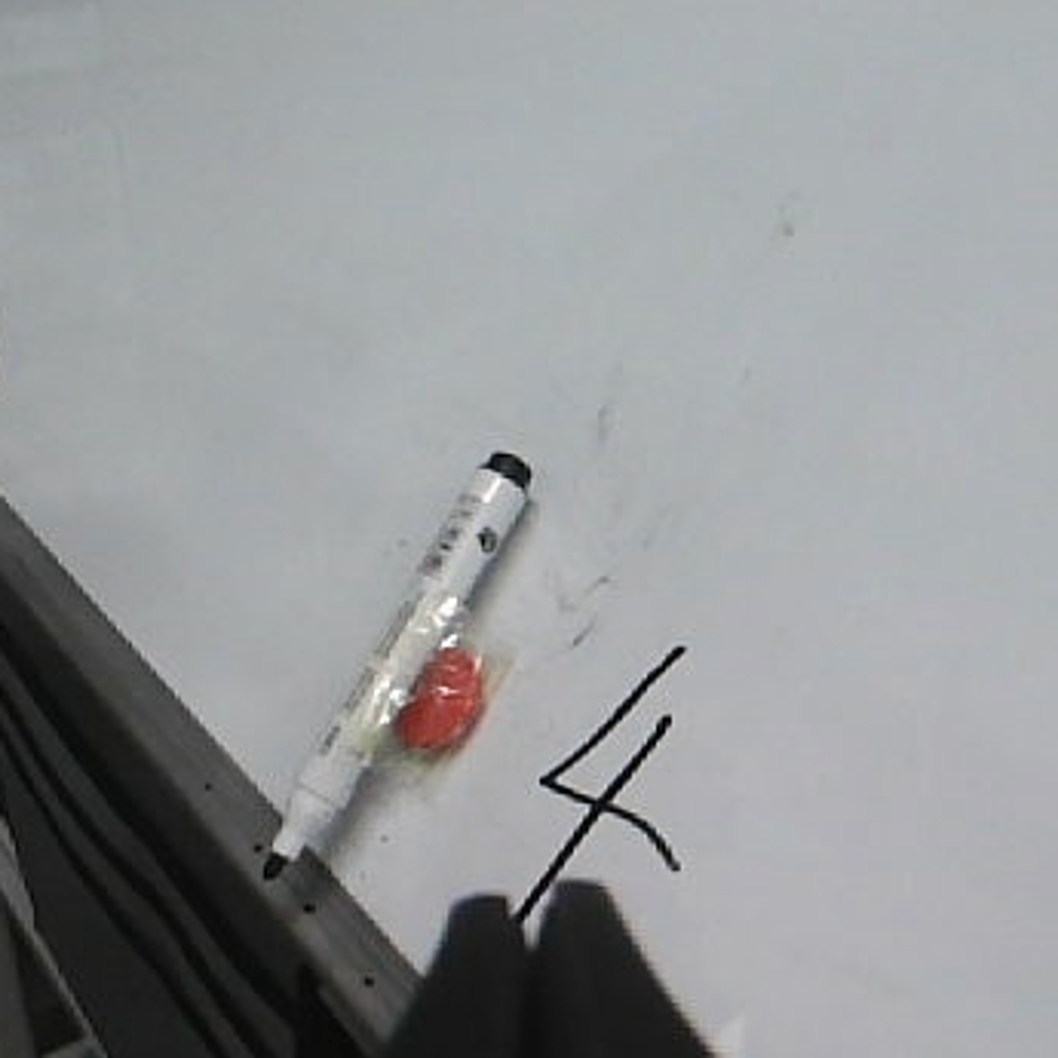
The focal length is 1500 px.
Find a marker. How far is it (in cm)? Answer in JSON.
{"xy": [433, 611], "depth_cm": 39.3}
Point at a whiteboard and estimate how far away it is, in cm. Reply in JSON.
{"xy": [964, 289], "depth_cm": 36.2}
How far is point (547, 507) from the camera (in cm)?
41.3
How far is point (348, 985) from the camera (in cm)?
37.8
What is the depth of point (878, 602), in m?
0.34
